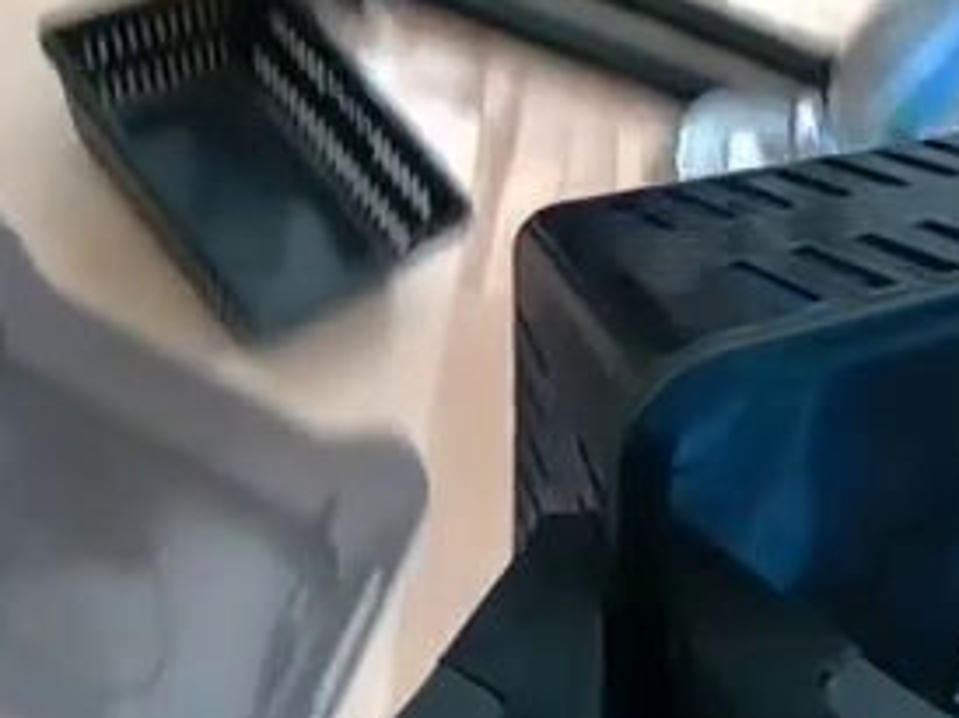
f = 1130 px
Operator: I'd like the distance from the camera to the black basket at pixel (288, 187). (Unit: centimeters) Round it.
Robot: 52
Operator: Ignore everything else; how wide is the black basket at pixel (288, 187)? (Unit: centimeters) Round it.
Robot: 16
